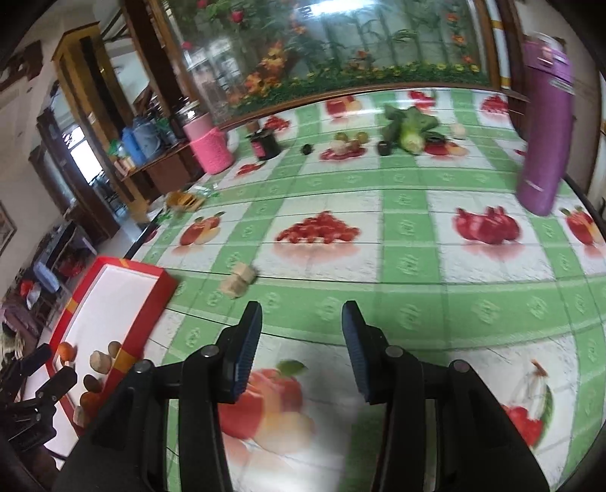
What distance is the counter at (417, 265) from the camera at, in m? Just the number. 0.191
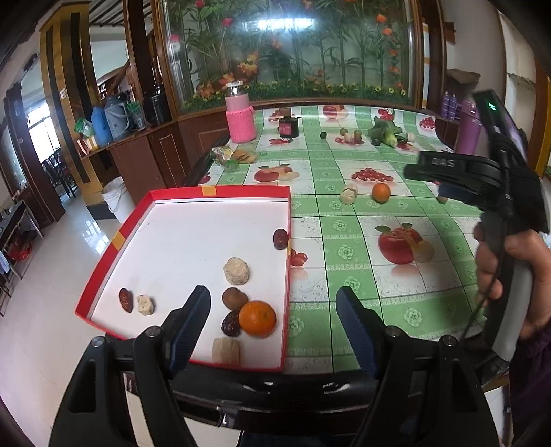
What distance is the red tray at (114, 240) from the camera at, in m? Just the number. 0.256
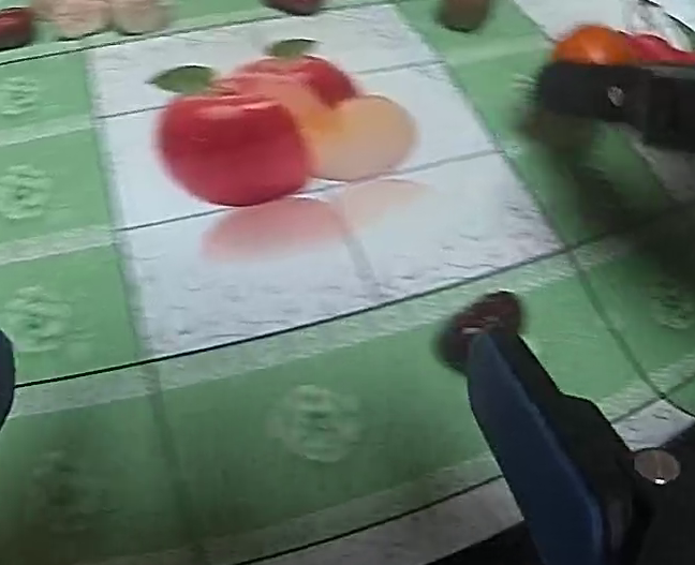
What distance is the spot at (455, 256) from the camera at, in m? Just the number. 0.206
